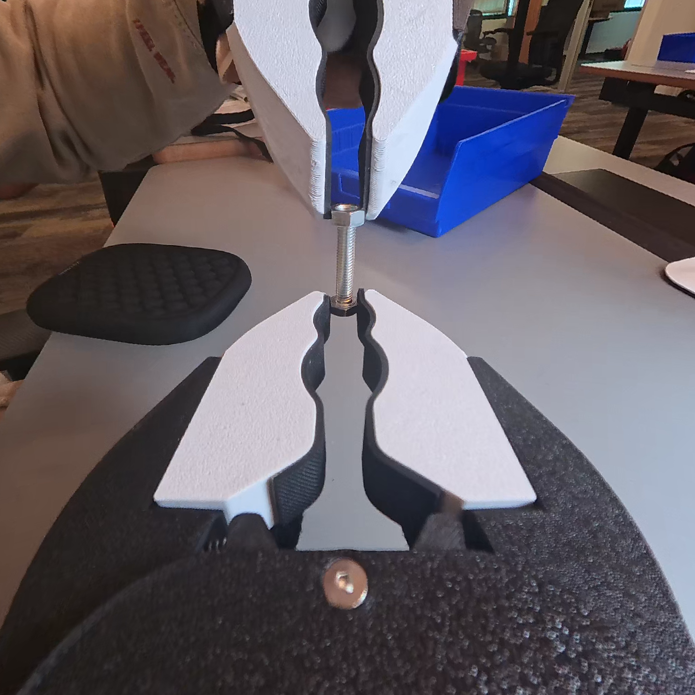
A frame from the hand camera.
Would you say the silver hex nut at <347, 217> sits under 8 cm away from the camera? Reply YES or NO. NO
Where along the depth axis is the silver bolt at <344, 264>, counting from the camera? approx. 12.0 cm
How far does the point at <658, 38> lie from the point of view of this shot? approx. 366.5 cm
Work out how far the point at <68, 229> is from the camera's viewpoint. approx. 220.8 cm
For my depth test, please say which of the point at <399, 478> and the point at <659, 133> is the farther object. the point at <659, 133>
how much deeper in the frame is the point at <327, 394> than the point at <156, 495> approx. 18.8 cm
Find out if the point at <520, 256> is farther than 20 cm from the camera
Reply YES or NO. YES
